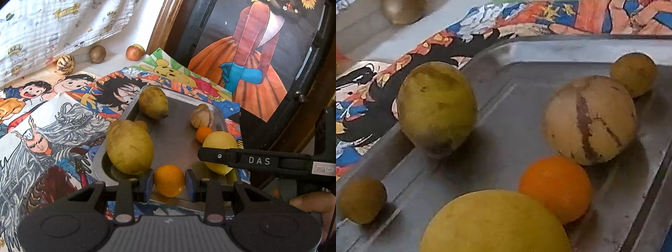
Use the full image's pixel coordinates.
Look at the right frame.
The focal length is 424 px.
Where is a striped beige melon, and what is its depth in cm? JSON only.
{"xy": [588, 120], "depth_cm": 19.7}
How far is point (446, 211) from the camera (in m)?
0.124
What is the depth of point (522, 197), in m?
0.125
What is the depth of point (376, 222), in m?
0.242
